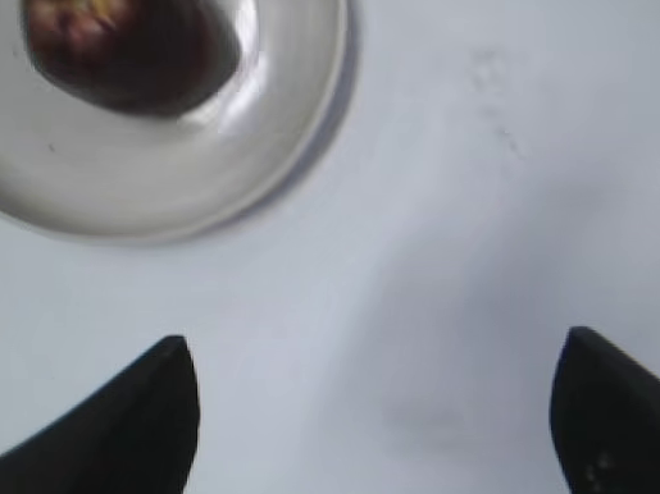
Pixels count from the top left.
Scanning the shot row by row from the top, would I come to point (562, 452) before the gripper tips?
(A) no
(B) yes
A
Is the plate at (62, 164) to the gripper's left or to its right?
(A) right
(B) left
B
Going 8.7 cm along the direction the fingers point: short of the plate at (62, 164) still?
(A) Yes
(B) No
A
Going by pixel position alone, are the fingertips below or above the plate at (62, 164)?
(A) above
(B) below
B
